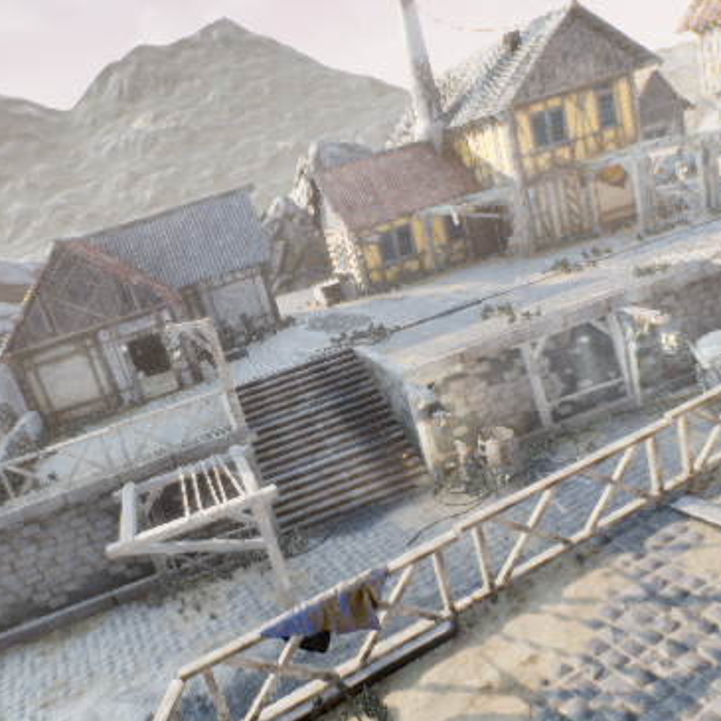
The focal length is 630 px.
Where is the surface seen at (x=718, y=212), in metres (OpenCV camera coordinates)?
(13.14, -5.52, 25.95)

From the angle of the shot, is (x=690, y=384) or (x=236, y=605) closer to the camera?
(x=236, y=605)

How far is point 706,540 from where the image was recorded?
8346 millimetres

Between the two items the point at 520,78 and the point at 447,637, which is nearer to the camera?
the point at 447,637

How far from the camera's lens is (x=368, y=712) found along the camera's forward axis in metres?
6.65

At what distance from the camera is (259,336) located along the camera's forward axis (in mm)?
26209

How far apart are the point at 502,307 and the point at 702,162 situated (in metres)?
11.4

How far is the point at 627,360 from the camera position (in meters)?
19.2

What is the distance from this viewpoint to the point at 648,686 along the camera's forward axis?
21.2ft

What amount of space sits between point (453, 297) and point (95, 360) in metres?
13.1

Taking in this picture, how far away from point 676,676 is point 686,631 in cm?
66

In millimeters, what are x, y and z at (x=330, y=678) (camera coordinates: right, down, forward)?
(-363, 3557, 6979)

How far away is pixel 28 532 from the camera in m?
14.9

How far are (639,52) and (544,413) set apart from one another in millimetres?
16928

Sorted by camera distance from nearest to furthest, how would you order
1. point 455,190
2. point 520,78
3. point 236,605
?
point 236,605 → point 520,78 → point 455,190

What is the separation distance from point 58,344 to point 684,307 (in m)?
19.4

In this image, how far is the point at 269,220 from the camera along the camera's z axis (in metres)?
37.2

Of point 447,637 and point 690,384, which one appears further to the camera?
point 690,384

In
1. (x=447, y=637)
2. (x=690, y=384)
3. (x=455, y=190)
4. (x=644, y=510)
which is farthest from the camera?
(x=455, y=190)

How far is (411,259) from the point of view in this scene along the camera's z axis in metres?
29.5

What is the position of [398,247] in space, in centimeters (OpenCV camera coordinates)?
(150, -506, 2916)

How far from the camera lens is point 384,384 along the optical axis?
1928cm

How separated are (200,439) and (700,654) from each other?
1202 centimetres
